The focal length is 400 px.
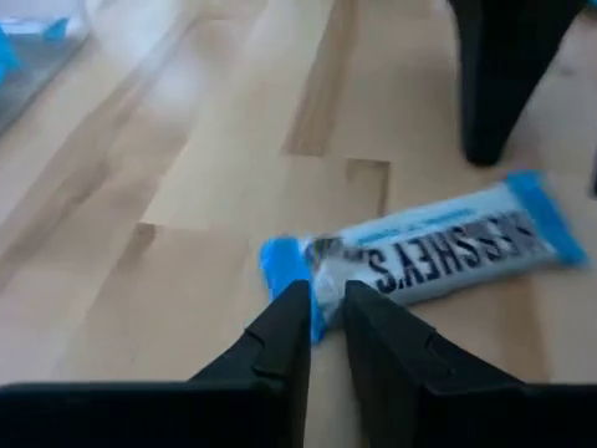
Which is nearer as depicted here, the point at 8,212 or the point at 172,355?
the point at 172,355

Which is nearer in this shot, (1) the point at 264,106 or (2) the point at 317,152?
(2) the point at 317,152

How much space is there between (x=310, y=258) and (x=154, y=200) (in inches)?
2.72

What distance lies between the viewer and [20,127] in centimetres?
19.2

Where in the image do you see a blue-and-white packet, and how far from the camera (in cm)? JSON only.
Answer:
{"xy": [438, 254], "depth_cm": 11.6}

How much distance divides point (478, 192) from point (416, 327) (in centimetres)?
7.2

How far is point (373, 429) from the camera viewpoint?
82 millimetres

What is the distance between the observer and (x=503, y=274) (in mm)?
118

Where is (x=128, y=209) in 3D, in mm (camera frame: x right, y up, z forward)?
(-64, 5, 150)

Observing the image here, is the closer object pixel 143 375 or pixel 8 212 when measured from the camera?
pixel 143 375

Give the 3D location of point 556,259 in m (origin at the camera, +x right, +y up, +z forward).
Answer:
(0.076, -0.010, 0.119)

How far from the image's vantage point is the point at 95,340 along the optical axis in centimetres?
11.6

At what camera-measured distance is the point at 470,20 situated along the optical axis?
0.148 meters

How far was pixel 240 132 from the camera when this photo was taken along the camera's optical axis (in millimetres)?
177

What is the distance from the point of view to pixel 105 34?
25.5 centimetres

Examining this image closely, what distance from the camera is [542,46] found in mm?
151

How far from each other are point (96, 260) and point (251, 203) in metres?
0.057

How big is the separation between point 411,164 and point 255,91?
0.289ft
